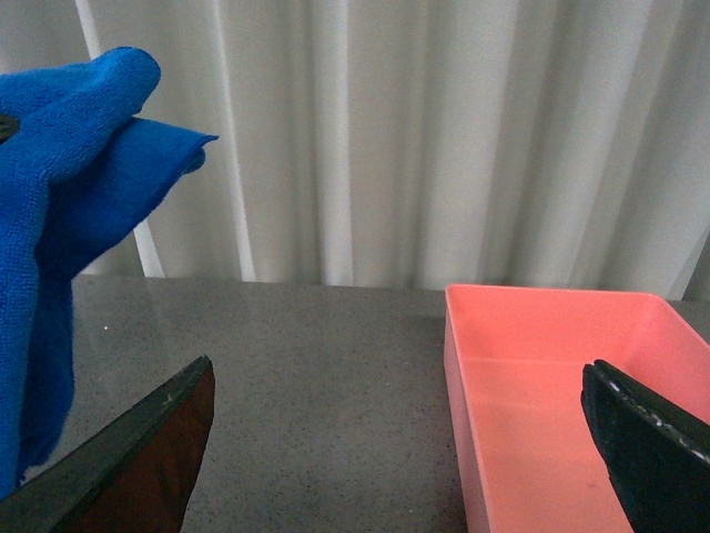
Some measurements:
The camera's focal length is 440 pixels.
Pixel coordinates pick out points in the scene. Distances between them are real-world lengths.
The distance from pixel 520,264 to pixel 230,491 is 0.542 metres.
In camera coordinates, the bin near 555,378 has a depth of 0.518 metres.
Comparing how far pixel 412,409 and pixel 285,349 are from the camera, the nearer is pixel 412,409.
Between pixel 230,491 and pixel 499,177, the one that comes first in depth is pixel 230,491.
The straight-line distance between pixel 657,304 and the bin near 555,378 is 0.138 metres.
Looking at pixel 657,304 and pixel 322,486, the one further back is pixel 657,304.
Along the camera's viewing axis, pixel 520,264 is 0.718 metres out.
